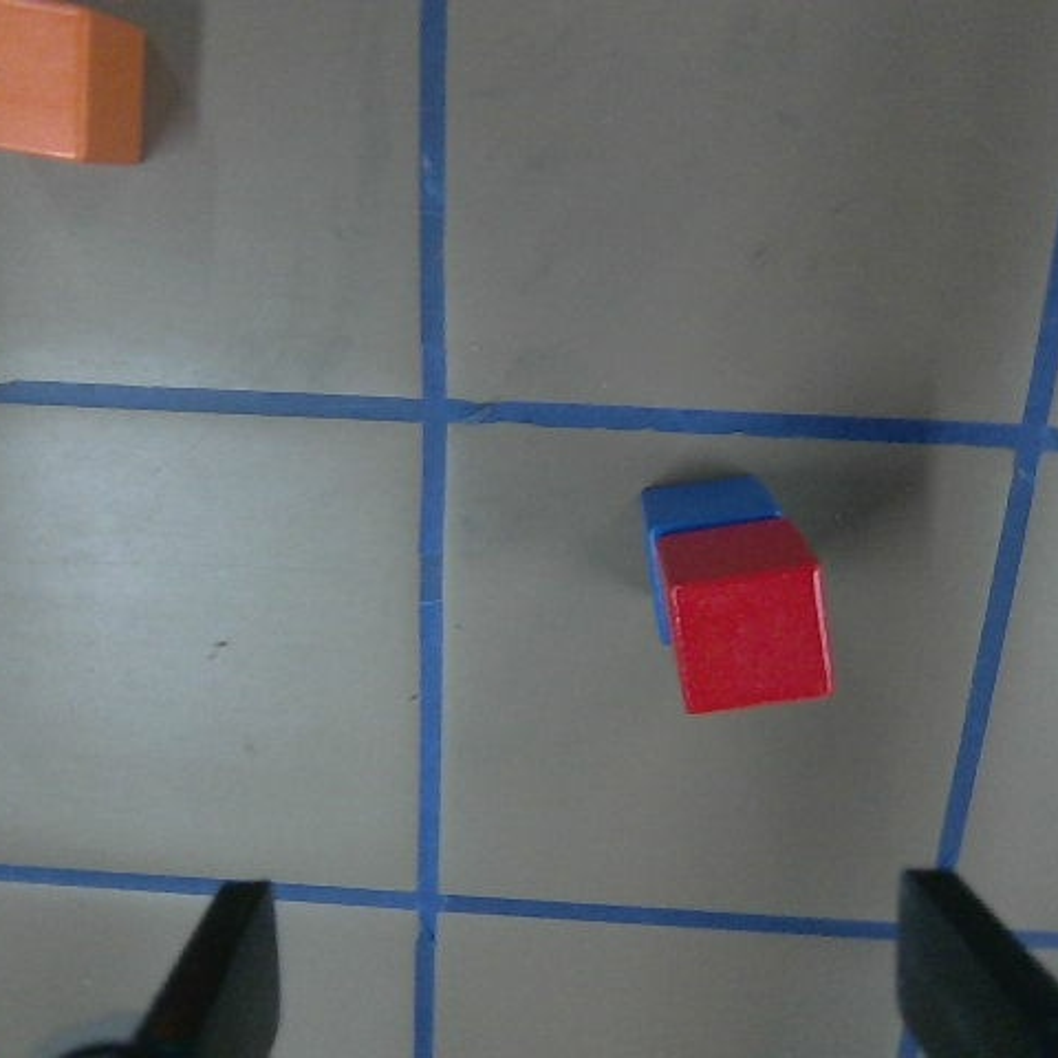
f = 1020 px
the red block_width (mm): 49
